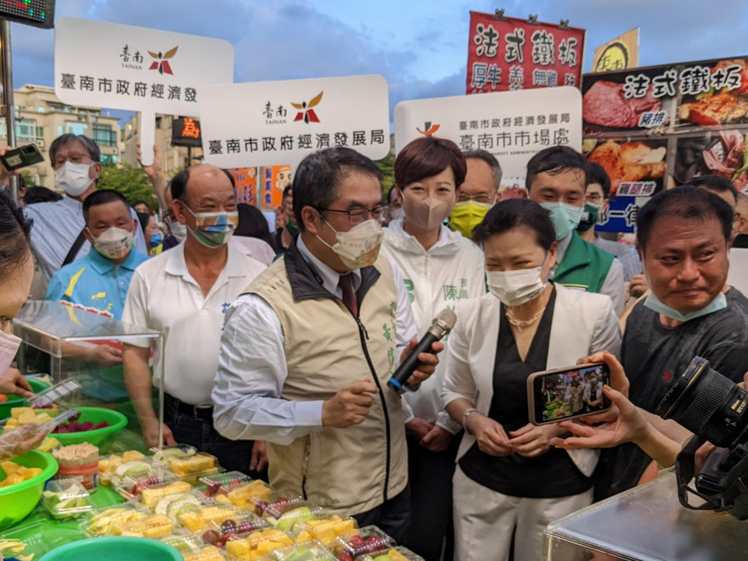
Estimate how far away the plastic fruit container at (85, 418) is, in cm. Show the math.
Edges: (52, 434), (127, 421)
Real span ≈ 32.8 cm
Span in the image = √((127 - 52)² + (434 - 421)²) = 76 px
Focal length ≈ 680 px
Distance = focal length · real span / span in the image = 680 · 32.8 / 76 = 293.5 cm
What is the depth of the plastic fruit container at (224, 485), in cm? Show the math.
Edges: (201, 490), (249, 476)
Real span ≈ 19.0 cm
Span in the image = √((249 - 201)² + (490 - 476)²) = 50 px
Distance = focal length · real span / span in the image = 680 · 19.0 / 50 = 258.4 cm
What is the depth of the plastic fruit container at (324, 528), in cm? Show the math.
Edges: (292, 536), (357, 524)
Real span ≈ 20.1 cm
Span in the image = √((357 - 292)² + (536 - 524)²) = 66 px
Distance = focal length · real span / span in the image = 680 · 20.1 / 66 = 207.1 cm
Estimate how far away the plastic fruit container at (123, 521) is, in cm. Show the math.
Edges: (85, 522), (173, 524)
Real span ≈ 27.7 cm
Span in the image = √((173 - 85)² + (524 - 522)²) = 88 px
Distance = focal length · real span / span in the image = 680 · 27.7 / 88 = 214.0 cm
